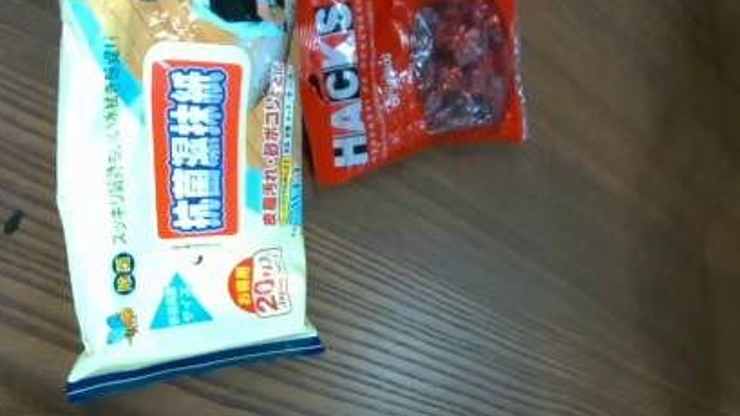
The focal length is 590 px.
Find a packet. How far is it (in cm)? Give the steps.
Position in the image: (180, 174)
Endpoints: (59, 183), (301, 171)
Size in the image = √((301 - 59)² + (183 - 171)²) = 242 px
Physical size ≈ 12.0 cm
Depth = focal length · physical size / size in the image = 590 · 12.0 / 242 = 29.3 cm
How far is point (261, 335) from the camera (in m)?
0.312
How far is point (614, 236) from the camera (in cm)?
46.9
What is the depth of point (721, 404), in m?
0.563
